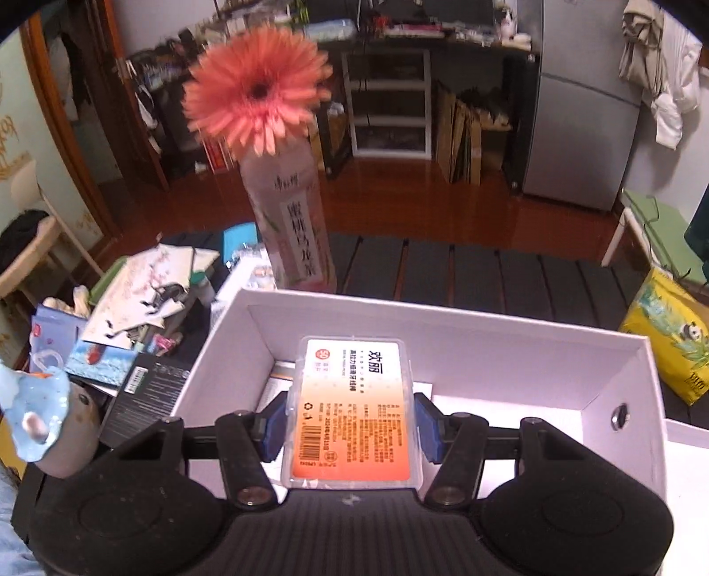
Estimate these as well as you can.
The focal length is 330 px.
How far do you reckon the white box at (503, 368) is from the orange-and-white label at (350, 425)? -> 146 mm.
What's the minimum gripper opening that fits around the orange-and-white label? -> 42 mm.
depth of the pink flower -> 178 mm.
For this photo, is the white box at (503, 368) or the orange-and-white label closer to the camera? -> The orange-and-white label.
